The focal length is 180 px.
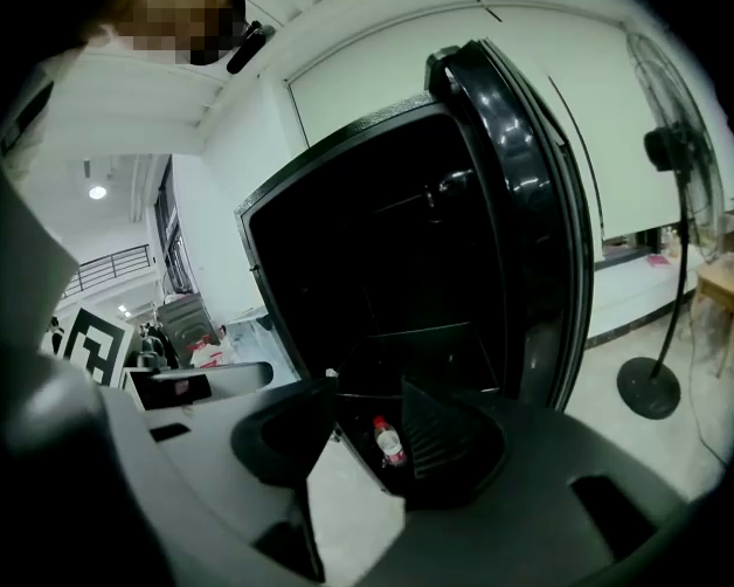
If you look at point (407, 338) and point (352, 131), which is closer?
point (352, 131)

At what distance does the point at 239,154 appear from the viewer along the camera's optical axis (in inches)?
39.44

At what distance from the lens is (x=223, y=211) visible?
124.7 centimetres

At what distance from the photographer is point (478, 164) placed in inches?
4.78

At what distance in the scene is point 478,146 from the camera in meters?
0.112

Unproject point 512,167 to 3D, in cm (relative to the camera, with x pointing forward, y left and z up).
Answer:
(9.7, -11.6, 9.9)

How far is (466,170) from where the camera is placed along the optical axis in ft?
0.474

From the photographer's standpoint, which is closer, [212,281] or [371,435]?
[371,435]

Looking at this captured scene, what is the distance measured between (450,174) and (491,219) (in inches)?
2.89

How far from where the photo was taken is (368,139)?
0.149 meters

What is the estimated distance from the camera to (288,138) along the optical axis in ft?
2.827

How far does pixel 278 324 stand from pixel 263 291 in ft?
0.201

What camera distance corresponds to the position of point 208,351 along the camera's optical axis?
0.999 metres

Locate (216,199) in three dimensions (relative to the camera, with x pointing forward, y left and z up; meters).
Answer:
(1.243, 1.422, 0.885)

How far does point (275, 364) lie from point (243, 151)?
1.554 meters

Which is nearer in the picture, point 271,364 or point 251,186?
point 271,364

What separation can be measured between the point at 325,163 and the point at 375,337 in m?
0.408
